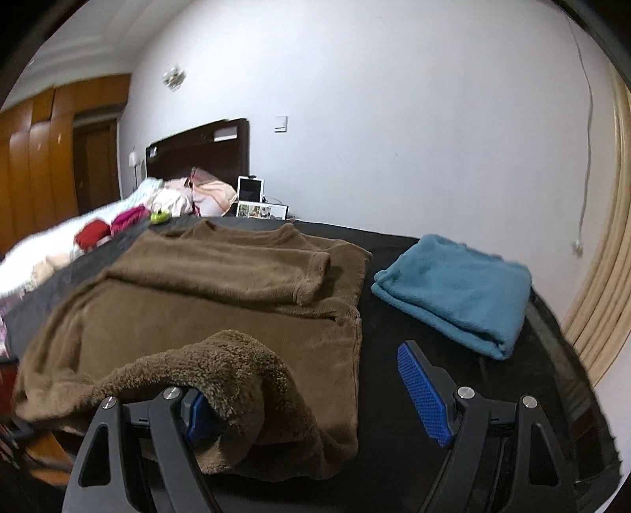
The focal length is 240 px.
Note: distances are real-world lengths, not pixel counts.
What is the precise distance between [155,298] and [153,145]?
2.513 metres

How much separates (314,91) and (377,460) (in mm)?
1329

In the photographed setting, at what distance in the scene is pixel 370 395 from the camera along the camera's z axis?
21.8 centimetres

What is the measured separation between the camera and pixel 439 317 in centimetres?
29.3

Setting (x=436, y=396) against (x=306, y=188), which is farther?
(x=306, y=188)

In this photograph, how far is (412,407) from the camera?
0.203m

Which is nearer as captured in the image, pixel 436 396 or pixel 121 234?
pixel 436 396

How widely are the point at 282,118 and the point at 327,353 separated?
1276mm

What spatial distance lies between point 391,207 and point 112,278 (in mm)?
1039

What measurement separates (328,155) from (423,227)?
0.559m

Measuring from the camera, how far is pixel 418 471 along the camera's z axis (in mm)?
146

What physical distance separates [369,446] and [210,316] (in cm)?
23.3

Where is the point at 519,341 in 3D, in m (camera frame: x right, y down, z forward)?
(0.304, 0.094, 0.266)

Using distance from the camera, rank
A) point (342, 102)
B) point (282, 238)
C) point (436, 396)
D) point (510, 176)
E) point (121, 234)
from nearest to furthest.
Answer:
point (436, 396) < point (282, 238) < point (121, 234) < point (510, 176) < point (342, 102)

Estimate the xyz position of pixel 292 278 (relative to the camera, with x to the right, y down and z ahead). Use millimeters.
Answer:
(-36, -1, 323)

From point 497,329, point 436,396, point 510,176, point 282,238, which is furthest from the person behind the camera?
point 510,176

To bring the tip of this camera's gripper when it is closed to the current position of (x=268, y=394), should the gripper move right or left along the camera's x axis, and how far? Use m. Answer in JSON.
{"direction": "left", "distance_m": 0.025}

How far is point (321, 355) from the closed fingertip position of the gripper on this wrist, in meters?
0.119

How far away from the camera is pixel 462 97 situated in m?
0.638

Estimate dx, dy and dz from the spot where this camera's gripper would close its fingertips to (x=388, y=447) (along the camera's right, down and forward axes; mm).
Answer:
(59, 111, 40)

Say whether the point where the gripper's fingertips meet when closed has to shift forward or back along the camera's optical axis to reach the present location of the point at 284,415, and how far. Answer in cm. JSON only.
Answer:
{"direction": "back", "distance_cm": 2.5}

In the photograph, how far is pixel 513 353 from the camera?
9.71 inches

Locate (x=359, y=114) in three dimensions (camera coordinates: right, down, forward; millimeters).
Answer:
(178, -741, 898)

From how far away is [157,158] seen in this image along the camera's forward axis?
179.6cm

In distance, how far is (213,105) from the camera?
49.29 inches

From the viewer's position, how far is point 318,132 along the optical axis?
1029 millimetres

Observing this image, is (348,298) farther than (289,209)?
No
